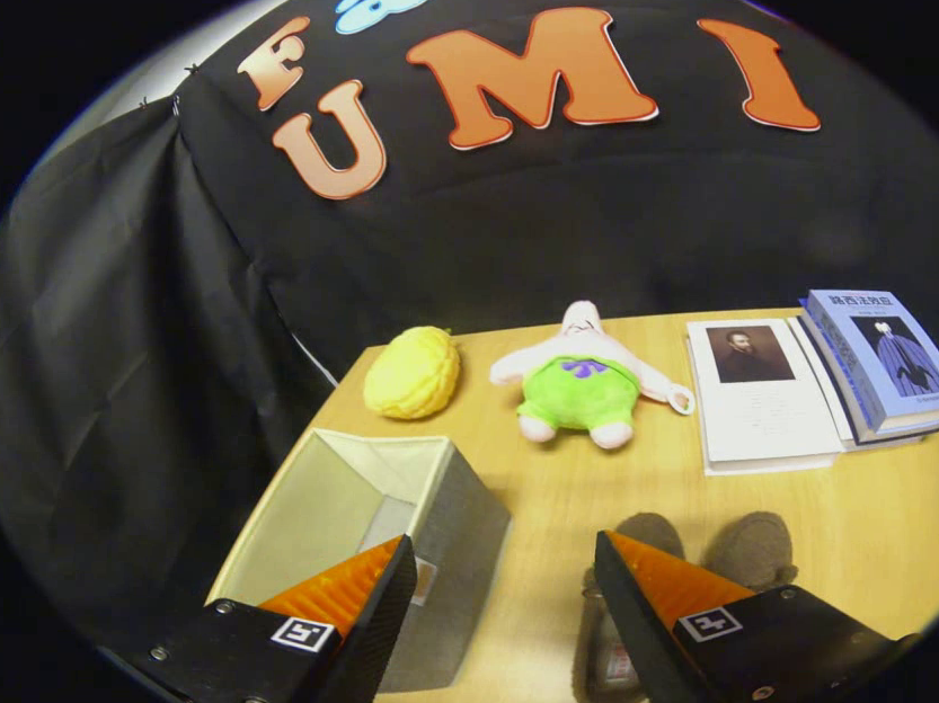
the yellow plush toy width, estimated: 5.4 in
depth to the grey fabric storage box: 16.7 in
